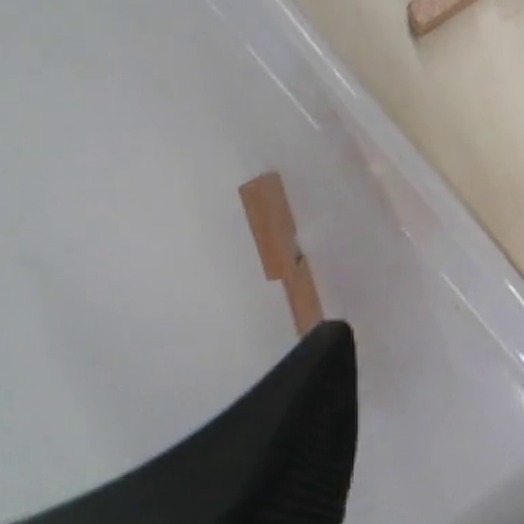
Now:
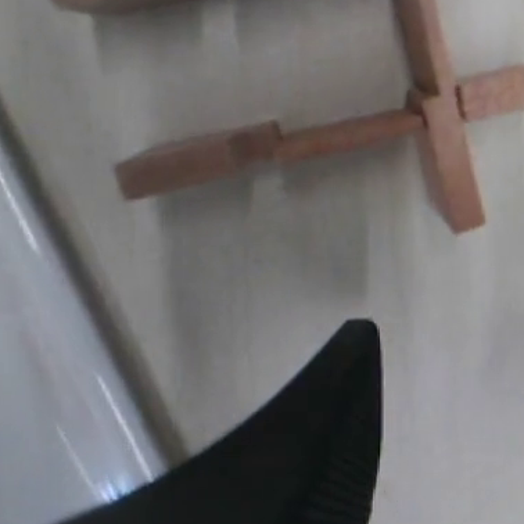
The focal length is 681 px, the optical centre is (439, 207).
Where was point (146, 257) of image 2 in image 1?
[423, 94]
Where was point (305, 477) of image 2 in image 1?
on the gripper
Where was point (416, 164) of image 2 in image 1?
out of view
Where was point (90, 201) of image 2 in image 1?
[377, 64]
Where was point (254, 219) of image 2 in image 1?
[487, 43]
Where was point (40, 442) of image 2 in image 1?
[393, 250]
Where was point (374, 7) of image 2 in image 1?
out of view
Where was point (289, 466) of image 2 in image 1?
on the gripper
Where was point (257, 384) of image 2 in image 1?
out of view
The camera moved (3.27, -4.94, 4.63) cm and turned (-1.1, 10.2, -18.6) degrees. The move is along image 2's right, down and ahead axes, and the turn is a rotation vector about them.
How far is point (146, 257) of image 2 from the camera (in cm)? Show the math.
Same point in image 1: (423, 94)
Lens distortion: small
Corrected for the turn = (423, 94) rotated by (1.1, -10.2, 18.6) degrees = (342, 60)
Parallax in y = 60 - 257 = -197 px
Pixels from centre = 60 - 207 = -147 px
Depth = (focal length * move down - pixels from centre * move ahead) / parallax = (681 * (-4.94) - (-147) * 4.63) / (-197) = (-3364.14 - (-680.61)) / (-197) = -2683.53 / (-197) = 13.6 cm
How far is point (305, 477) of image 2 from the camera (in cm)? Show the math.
Same point in image 1: it moves with the camera, so can't triangulate
Estimated depth ≈ 6.8 cm
